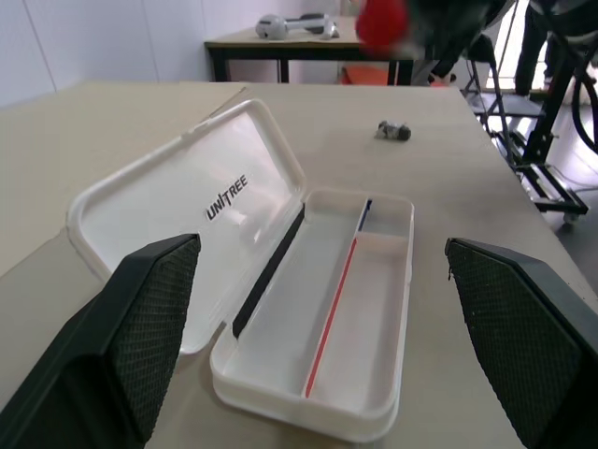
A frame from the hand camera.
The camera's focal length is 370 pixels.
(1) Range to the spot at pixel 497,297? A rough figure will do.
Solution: 3 inches.
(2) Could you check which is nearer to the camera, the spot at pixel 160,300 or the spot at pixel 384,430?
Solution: The spot at pixel 160,300.
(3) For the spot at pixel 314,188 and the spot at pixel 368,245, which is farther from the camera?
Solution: The spot at pixel 314,188.
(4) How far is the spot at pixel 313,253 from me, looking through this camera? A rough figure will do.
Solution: 11 inches.
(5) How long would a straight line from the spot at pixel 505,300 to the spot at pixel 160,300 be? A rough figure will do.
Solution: 3 inches.
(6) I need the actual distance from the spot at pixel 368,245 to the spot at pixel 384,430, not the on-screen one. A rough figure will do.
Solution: 5 inches.
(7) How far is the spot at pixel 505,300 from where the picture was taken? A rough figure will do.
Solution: 3 inches.
